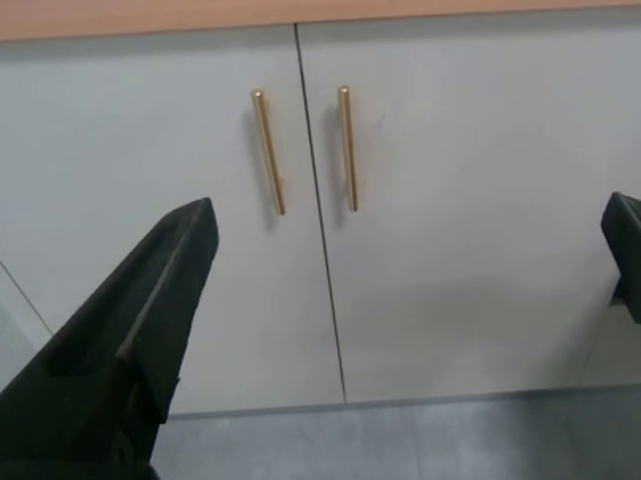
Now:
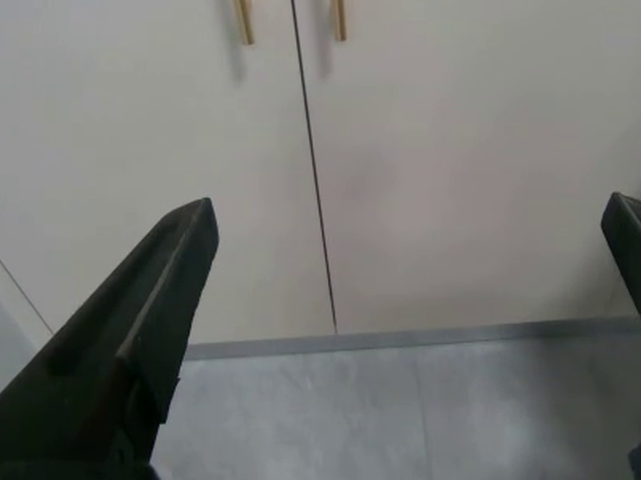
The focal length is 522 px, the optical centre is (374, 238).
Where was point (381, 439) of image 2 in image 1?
out of view
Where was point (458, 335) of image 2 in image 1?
[451, 395]
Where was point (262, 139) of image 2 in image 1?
[288, 268]
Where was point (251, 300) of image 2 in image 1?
[274, 378]
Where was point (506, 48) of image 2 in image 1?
[485, 205]
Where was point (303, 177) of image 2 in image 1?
[321, 293]
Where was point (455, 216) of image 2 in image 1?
[446, 316]
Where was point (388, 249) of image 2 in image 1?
[390, 340]
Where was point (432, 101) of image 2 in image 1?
[426, 240]
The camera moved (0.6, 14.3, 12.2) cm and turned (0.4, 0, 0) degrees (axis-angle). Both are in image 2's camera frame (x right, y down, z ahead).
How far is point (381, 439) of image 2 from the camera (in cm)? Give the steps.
Match in image 1: out of view, so can't triangulate
Depth by eye ≈ 74.9 cm
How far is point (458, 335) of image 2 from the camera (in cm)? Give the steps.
Match in image 1: (451, 395)
Lens distortion: small
Without the rotation = (451, 395) rotated by (-0.4, 0, 0) degrees = (451, 399)
Shift in y = 399 - 335 = 64 px
Pixels from centre = 399 - 238 = 161 px
Depth = (focal length * move down - pixels from centre * move ahead) / shift = (522 * 14.3 - 161 * 12.2) / 64 = (7464.6 - 1964.2) / 64 = 5500.4 / 64 = 85.9 cm
